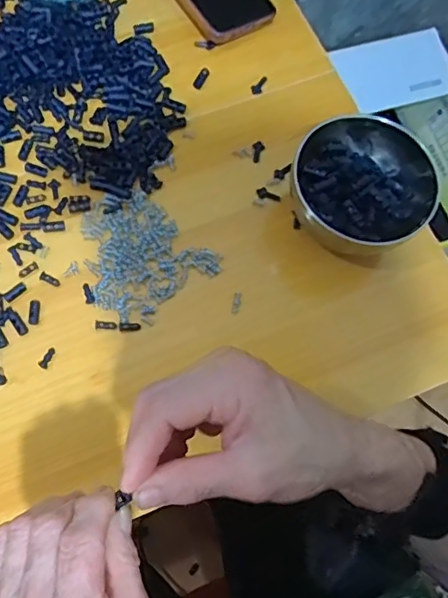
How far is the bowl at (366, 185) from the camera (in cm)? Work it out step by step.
Opposite edges: (291, 185), (440, 185)
True size ≈ 12.1 cm
Size in the image = 440 - 291 = 149 px
Focal length ≈ 540 px
Depth = focal length × true size / size in the image = 540 × 12.1 / 149 = 43.9 cm
